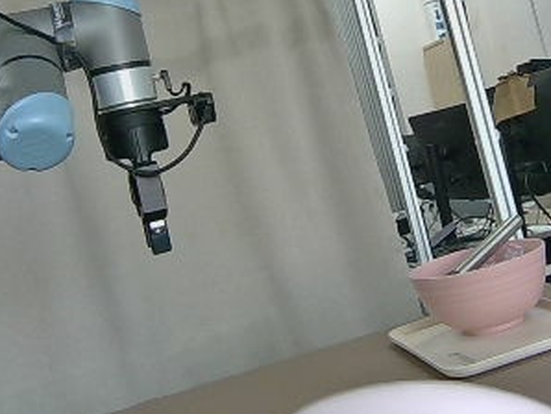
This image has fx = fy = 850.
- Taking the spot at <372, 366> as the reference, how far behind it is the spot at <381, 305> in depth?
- 0.84m
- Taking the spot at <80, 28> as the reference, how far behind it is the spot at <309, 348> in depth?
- 1.05m
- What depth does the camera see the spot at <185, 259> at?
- 1.97m
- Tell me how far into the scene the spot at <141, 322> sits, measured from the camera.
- 1.96m
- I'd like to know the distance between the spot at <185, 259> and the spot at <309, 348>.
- 0.35m
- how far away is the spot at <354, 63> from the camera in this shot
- 2.07m
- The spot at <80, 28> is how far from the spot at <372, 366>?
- 0.58m
